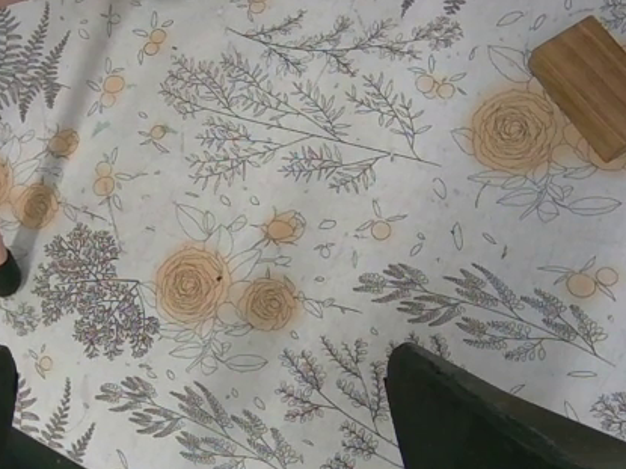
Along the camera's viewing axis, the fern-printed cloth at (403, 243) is 32.1 cm out.
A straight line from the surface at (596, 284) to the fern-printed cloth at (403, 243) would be 8.3 cm long.
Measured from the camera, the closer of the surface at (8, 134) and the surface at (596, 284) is the surface at (596, 284).
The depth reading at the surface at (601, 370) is 29.6 cm.
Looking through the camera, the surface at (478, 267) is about 31.3 cm away.
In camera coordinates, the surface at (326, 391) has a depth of 30.8 cm.
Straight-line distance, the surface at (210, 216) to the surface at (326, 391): 10.7 cm.
